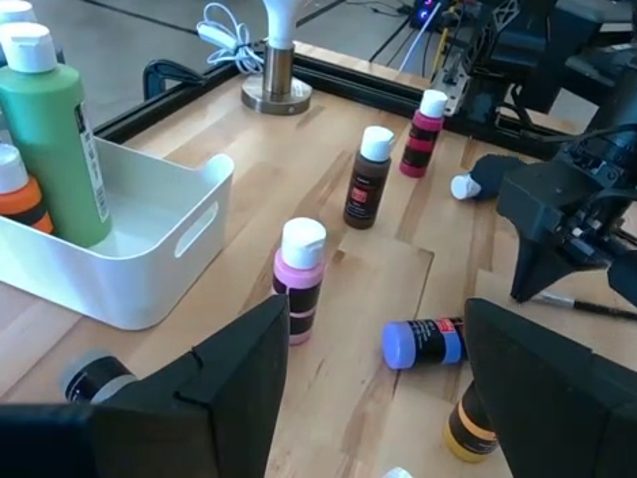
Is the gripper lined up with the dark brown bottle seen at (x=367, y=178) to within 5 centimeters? yes
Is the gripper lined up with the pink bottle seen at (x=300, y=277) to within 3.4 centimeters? no
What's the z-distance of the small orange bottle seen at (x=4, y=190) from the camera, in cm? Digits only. 27.8
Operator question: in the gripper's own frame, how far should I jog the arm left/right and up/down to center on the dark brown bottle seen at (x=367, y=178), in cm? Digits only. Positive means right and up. +1.6, -3.2
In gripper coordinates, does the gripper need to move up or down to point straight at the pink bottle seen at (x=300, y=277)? down
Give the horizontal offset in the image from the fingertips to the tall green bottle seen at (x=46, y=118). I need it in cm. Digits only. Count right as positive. -20.0
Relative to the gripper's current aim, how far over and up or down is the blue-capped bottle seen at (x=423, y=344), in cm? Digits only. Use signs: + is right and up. +4.9, -12.1
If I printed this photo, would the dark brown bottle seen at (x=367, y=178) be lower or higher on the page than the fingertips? higher
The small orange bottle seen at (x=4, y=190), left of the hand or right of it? left
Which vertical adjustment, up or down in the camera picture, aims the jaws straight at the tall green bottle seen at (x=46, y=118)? up
